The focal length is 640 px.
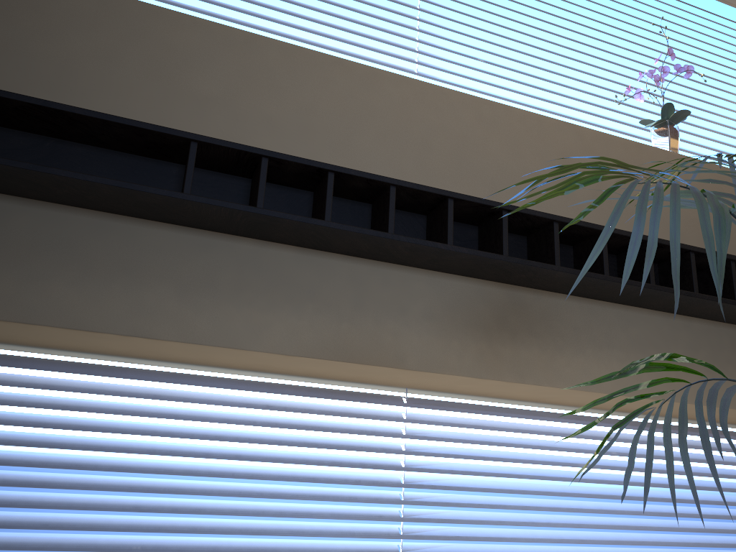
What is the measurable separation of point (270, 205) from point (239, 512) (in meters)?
1.04

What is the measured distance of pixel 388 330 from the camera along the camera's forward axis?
7.06ft

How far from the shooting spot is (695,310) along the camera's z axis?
8.42 ft

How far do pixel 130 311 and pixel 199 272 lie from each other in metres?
0.23

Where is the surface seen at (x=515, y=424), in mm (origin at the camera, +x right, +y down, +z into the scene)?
(617, 549, 2660)

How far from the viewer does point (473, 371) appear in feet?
7.30

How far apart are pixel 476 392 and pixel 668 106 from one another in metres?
1.63

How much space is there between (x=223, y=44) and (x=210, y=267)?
2.67 ft

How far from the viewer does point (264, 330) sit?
6.55 feet

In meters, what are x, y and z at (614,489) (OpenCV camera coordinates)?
(1.06, 0.85, 2.75)

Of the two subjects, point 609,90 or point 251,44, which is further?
point 609,90

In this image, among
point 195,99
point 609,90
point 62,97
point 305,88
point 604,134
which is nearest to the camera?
point 62,97

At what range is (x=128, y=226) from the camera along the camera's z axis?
6.34 ft

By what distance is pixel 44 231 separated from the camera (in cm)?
184

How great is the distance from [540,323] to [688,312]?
2.28 ft

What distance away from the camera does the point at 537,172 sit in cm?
257

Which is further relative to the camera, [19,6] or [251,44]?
[251,44]

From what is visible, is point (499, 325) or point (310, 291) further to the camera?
point (499, 325)

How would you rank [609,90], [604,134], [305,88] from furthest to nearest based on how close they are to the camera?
[609,90] → [604,134] → [305,88]

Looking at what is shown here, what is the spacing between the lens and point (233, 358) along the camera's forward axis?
6.87 feet

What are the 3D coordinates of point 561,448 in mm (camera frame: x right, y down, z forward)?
(814, 653, 2677)

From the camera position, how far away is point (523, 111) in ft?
8.63

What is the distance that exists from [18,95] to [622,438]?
103 inches
